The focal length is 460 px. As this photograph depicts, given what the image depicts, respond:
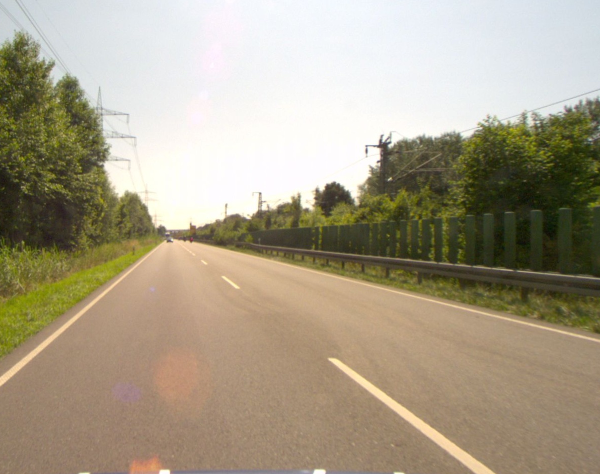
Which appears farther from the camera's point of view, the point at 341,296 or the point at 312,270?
the point at 312,270

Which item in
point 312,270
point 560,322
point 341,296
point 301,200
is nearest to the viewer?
point 560,322

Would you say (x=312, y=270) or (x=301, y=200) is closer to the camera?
(x=312, y=270)

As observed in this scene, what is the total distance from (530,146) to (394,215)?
7.97m

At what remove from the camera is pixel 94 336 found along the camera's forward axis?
7.12 m

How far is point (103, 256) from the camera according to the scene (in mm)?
26185

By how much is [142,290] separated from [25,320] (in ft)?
19.1

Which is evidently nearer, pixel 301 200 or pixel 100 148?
pixel 100 148

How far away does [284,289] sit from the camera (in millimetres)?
14280

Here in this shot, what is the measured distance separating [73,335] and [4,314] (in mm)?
3191

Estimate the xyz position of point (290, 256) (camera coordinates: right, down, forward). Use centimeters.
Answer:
(-102, 123, 2992)

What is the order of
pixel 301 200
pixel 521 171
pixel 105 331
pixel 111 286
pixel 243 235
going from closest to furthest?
pixel 105 331, pixel 111 286, pixel 521 171, pixel 301 200, pixel 243 235

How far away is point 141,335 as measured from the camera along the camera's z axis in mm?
7340

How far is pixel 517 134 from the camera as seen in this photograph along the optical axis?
53.5ft

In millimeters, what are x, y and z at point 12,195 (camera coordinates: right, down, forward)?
(-10399, -1539, 14513)

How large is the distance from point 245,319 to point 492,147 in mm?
11372

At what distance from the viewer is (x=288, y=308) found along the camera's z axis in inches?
423

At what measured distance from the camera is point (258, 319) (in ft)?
30.2

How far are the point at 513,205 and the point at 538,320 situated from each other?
683 centimetres

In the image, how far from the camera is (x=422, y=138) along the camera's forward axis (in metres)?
88.7

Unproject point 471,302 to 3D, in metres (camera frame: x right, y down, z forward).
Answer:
(3.44, 1.44, 11.56)

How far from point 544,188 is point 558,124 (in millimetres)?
2620

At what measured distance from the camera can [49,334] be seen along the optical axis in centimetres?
724
